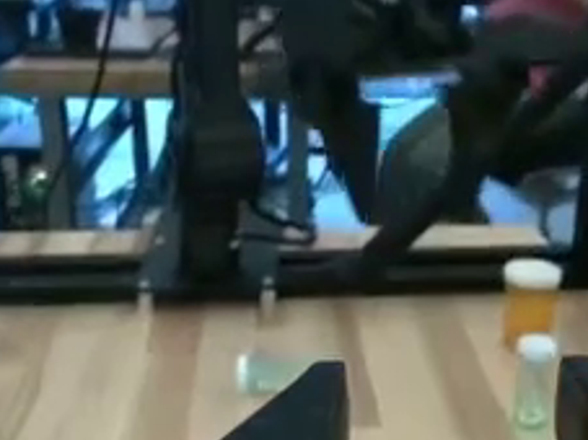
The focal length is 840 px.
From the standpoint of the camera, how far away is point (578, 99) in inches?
29.07

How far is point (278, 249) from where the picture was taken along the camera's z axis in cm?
81.6

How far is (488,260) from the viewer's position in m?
0.814

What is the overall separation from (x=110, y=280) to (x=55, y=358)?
120mm

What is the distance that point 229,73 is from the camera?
70.0 cm

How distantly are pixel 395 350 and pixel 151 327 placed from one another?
20.5cm

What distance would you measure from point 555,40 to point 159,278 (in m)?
0.461

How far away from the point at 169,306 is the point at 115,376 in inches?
4.83

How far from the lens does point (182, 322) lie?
28.57 inches

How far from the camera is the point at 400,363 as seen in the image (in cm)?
65.2

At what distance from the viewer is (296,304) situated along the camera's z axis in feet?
2.488

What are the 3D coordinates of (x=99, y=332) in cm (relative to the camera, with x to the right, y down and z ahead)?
(-15.8, 9.3, 70.6)

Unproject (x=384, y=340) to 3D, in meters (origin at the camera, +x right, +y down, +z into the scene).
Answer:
(0.076, 0.100, 0.690)

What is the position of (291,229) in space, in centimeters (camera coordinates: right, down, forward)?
(-0.1, 0.9, 83.6)

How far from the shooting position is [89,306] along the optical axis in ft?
2.477

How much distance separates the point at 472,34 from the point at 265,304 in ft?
1.296

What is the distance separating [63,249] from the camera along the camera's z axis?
0.888 m

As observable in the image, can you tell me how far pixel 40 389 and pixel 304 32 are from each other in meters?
0.359
